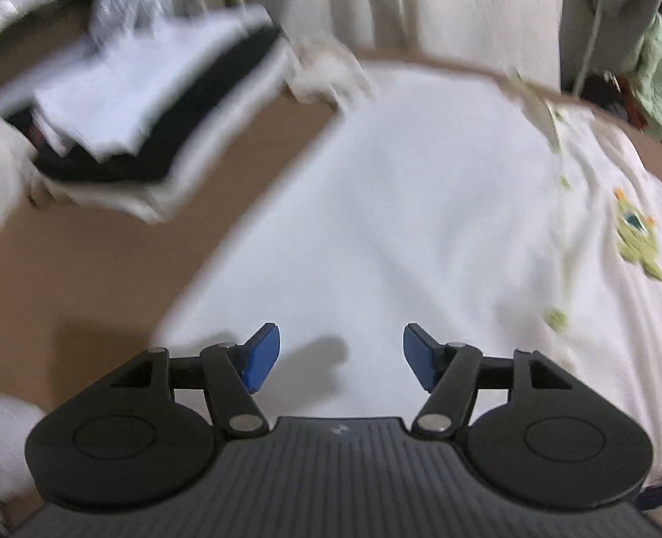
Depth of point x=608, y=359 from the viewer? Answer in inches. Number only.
7.4

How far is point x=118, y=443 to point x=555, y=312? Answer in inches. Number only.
11.3

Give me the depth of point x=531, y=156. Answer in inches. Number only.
12.8

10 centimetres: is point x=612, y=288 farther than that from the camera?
yes

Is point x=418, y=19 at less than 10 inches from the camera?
no

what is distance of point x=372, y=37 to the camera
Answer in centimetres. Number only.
75.4

